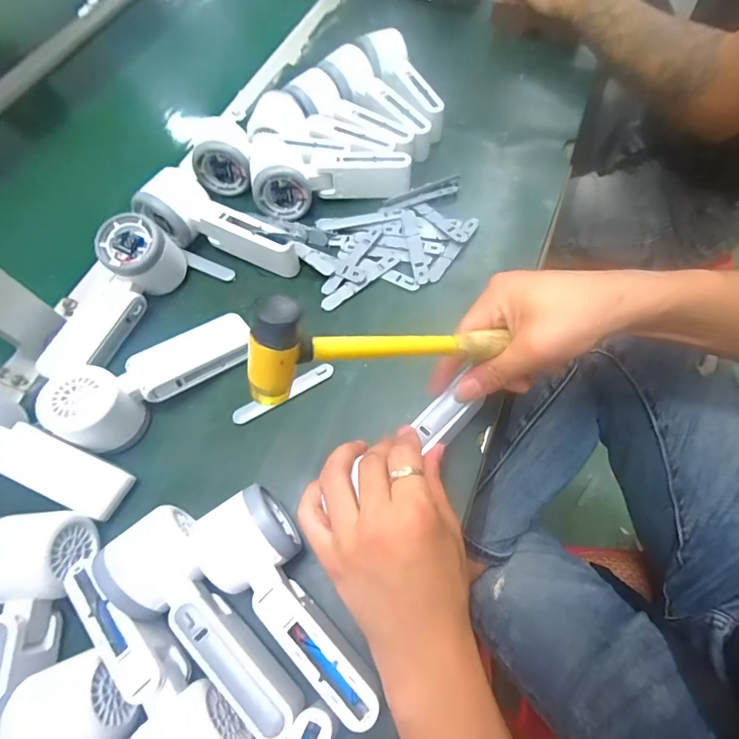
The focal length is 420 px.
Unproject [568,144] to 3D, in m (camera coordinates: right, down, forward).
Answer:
(0.242, -0.265, 0.509)

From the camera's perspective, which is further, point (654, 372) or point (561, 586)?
point (561, 586)

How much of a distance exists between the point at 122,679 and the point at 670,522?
1.585 feet

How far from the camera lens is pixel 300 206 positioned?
47.7 cm

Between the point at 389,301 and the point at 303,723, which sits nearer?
the point at 303,723

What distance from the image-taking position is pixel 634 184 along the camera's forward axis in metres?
0.664

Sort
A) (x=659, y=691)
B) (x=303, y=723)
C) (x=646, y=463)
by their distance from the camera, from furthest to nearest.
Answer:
(x=646, y=463), (x=659, y=691), (x=303, y=723)

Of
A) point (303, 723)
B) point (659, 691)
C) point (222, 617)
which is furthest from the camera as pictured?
point (659, 691)

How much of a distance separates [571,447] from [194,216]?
44.1 cm

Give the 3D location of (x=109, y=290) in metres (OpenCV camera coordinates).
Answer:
(-0.238, -0.070, 0.424)

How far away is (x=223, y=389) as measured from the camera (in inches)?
15.51

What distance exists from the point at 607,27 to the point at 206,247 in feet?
1.761

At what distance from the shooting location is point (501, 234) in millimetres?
449

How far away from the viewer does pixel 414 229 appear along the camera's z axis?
455mm

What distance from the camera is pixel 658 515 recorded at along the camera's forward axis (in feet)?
1.315

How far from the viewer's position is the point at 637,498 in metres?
0.419

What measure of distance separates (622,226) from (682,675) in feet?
1.987

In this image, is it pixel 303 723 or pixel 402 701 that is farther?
pixel 303 723

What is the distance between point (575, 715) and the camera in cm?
34.0

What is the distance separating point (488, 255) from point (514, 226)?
0.165 ft

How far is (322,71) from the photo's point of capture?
1.704 ft

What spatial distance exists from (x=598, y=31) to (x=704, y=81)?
6.25 inches

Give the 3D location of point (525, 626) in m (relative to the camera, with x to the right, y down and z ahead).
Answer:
(0.164, 0.269, 0.393)
